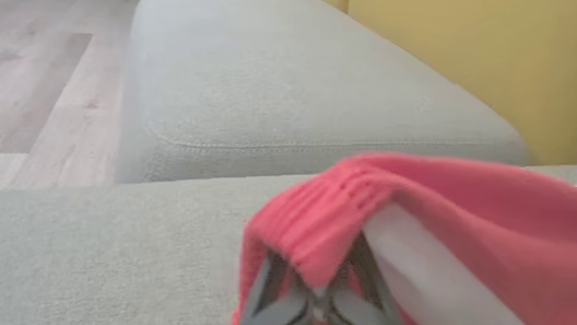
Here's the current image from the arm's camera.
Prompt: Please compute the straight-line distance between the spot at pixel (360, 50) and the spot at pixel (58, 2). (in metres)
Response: Approx. 2.13 meters

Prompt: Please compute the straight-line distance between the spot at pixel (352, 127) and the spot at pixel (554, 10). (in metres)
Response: Approx. 0.35 meters

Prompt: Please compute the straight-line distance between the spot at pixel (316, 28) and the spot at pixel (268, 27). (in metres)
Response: Approx. 0.11 meters

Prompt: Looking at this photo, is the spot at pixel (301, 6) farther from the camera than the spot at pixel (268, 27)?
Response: Yes

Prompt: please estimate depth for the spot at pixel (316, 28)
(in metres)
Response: Approx. 1.07 meters

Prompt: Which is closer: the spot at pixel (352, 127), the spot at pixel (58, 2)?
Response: The spot at pixel (352, 127)

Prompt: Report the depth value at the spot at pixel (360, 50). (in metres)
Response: Approx. 0.95 meters

